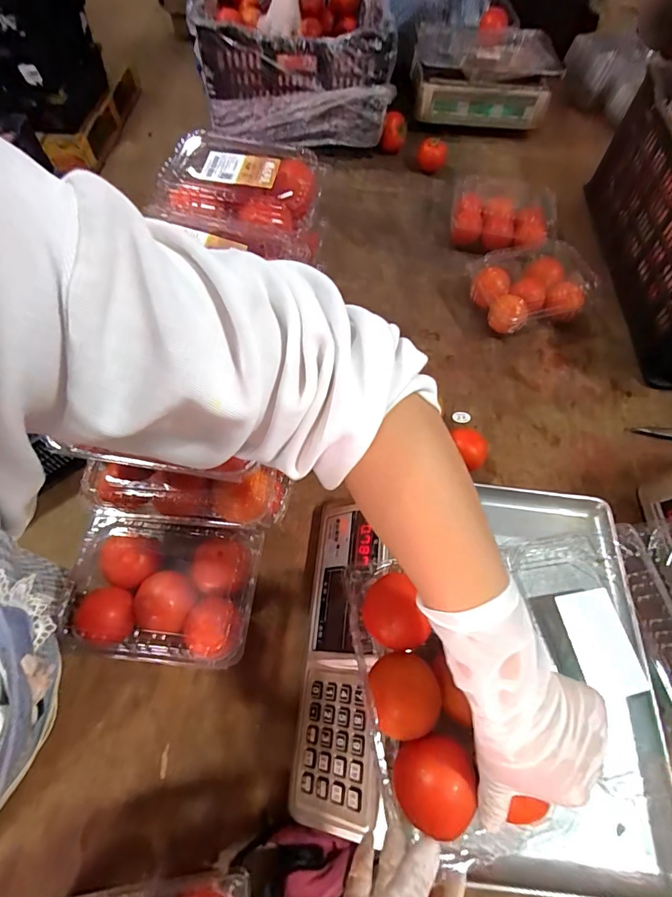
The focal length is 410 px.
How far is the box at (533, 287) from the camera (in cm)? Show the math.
Edges: (471, 301), (591, 271)
True size: about 22.4 cm
Apparent size = sqrt((591 - 471)^2 + (301 - 271)^2) = 124 px
Distance = focal length * true size / apparent size = 410 * 22.4 / 124 = 74.1 cm
